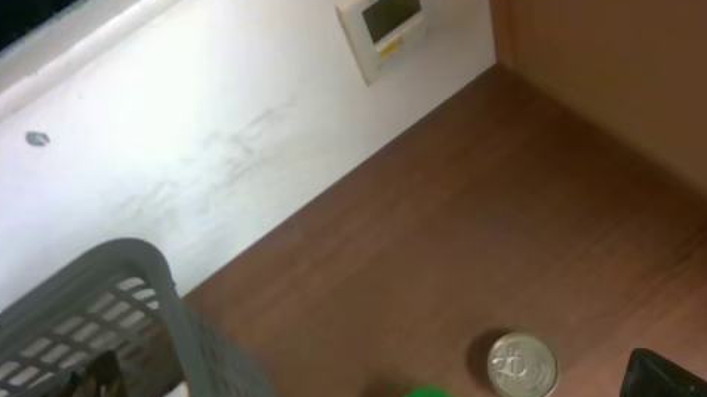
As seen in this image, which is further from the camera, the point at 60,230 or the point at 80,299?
the point at 60,230

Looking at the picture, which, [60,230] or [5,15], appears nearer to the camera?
[60,230]

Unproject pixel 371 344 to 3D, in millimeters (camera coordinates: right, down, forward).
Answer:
(24, 187, 614)

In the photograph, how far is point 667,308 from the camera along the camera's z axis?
1.723 ft

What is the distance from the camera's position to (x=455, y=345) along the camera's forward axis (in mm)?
580

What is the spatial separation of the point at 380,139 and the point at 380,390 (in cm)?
37.4

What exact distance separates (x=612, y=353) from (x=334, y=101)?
0.46 metres

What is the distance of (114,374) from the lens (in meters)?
0.09

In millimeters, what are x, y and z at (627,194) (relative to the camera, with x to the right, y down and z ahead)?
(359, -5, 608)

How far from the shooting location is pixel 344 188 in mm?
759

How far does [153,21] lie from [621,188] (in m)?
0.59

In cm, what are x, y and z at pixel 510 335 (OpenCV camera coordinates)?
(17.8, 15.5, 53.4)

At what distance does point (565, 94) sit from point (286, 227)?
46.7cm

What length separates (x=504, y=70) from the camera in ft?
2.57

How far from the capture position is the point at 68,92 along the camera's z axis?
47.7 cm

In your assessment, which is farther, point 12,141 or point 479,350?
point 479,350

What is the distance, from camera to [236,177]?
0.65 m

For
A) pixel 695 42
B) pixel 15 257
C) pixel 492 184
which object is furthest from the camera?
pixel 492 184

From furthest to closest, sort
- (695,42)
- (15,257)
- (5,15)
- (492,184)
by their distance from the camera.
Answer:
1. (5,15)
2. (492,184)
3. (15,257)
4. (695,42)

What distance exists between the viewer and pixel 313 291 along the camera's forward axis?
2.236 ft

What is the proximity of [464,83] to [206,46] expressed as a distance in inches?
17.15

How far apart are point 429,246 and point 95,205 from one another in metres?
0.42

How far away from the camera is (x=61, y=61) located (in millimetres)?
458
